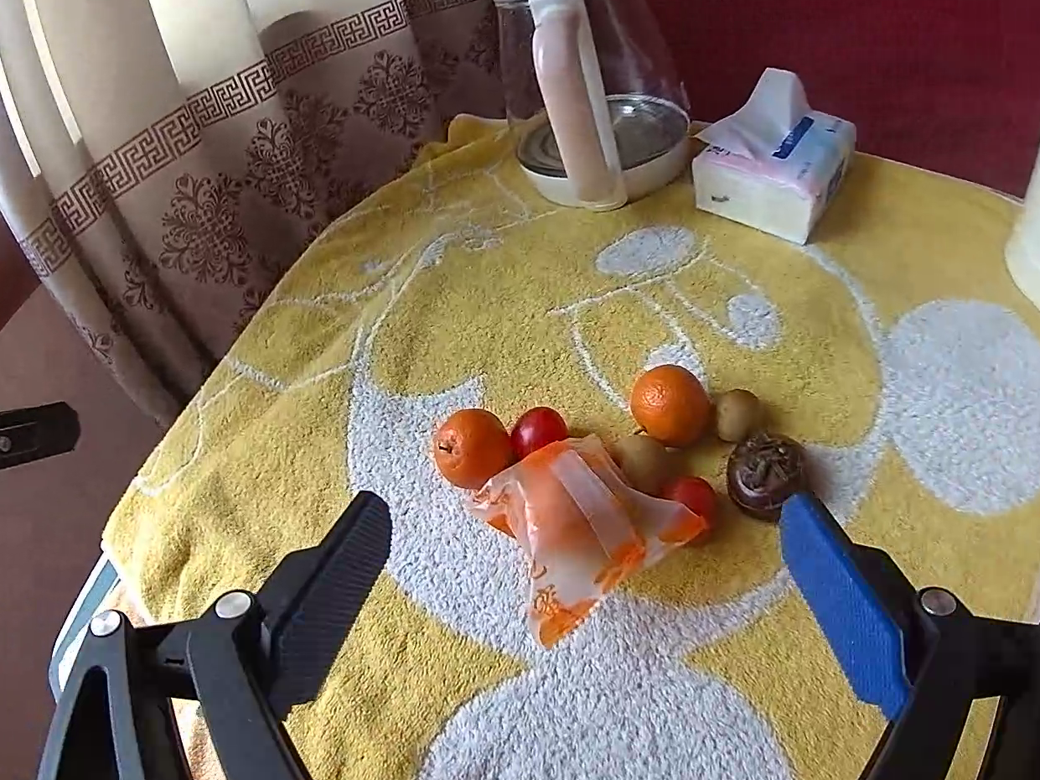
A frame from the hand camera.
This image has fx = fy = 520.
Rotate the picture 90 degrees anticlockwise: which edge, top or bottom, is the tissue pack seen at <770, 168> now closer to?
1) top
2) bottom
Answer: 1) top
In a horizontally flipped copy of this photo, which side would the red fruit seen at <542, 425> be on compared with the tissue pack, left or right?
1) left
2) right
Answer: 2) right
